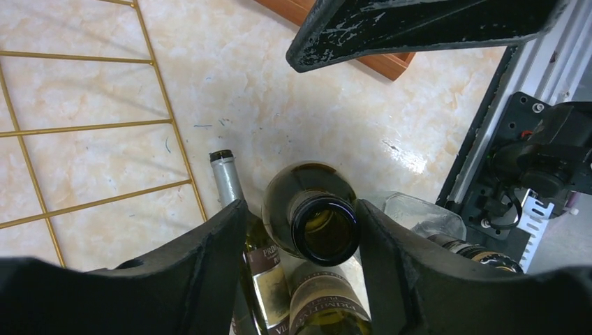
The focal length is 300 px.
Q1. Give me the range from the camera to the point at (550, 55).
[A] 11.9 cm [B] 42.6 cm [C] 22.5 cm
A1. B

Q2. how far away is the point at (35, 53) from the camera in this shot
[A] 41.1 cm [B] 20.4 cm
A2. A

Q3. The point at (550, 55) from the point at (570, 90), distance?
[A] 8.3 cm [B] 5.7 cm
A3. B

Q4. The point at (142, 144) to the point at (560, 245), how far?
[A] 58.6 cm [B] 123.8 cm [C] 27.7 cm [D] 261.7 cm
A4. A

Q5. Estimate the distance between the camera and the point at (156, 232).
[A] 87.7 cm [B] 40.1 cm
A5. B

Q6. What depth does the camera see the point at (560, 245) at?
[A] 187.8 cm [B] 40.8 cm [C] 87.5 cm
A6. B

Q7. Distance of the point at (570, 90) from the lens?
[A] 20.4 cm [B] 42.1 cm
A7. B

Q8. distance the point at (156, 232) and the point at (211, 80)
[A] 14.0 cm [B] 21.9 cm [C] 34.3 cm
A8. B

